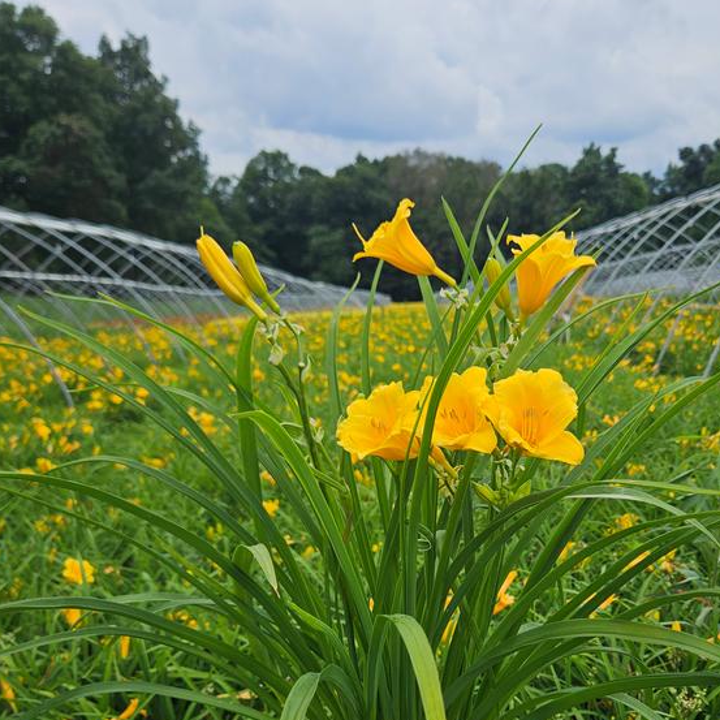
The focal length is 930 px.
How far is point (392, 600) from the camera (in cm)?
80.9
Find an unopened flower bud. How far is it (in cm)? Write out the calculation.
Location: (225, 274)
Edge pixels: (199, 238), (261, 318)
Apparent span = sqrt((261 - 199)^2 + (318 - 238)^2) = 101 px
Actual span: about 8.2 cm
Distance from the camera = focal length * actual span / apparent span = 930 * 8.2 / 101 = 75.5 cm
